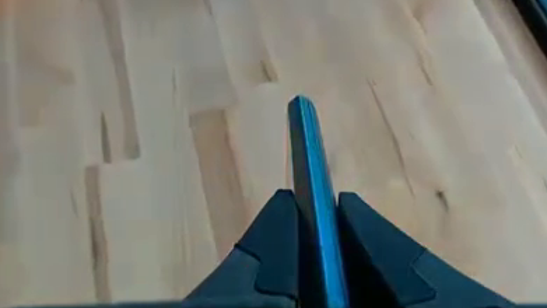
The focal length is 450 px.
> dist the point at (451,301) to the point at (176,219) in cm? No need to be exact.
31
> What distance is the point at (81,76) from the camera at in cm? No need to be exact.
39
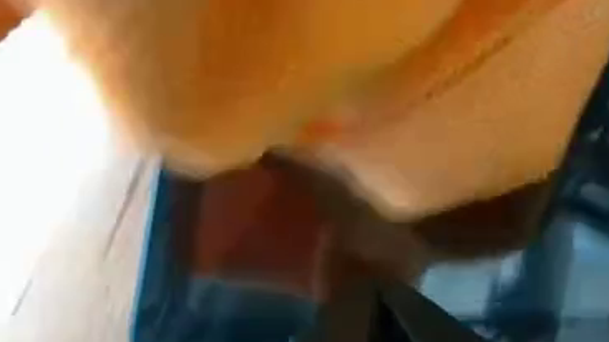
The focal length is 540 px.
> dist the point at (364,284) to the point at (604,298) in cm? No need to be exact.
7
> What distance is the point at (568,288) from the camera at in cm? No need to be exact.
13
